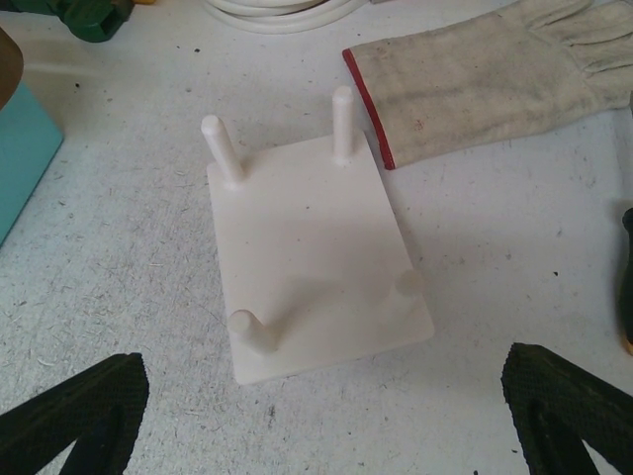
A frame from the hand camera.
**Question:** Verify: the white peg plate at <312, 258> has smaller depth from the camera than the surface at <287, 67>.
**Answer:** yes

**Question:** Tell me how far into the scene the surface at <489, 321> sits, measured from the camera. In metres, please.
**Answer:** 0.238 metres, roughly.

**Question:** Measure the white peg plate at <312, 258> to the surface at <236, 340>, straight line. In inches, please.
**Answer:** That's roughly 2.7 inches.

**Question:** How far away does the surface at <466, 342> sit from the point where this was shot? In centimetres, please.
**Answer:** 23.4 centimetres or so.

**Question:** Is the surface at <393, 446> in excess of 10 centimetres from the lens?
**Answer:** yes

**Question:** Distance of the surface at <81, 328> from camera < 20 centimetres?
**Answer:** no

